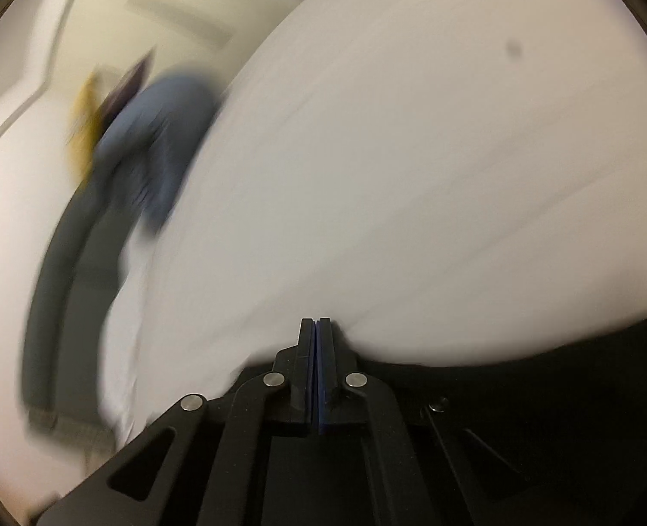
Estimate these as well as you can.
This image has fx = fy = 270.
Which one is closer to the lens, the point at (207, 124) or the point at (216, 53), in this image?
The point at (207, 124) is the nearer one.
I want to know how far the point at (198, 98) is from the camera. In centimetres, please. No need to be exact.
71 centimetres.
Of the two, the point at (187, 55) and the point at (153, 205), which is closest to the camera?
The point at (153, 205), I think.
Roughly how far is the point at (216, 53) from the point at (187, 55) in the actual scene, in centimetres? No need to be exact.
Just about 29 centimetres.
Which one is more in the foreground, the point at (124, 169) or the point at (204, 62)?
Pretty sure it's the point at (124, 169).
